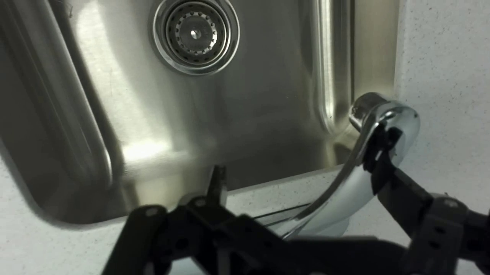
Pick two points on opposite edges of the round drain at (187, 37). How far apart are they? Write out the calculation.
Real size ≈ 12.1 cm
Edge pixels: (153, 37), (239, 37)
Apparent size = 239 - 153 = 86 px
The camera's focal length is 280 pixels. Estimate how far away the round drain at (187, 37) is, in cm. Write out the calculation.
Depth = focal length · real size / apparent size = 280 · 12.1 / 86 = 39.4 cm
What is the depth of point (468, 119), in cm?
32.9
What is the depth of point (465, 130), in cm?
33.4
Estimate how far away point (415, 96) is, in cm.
30.5
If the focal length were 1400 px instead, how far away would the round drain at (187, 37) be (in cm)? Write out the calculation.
Depth = focal length · real size / apparent size = 1400 · 12.1 / 86 = 197.0 cm
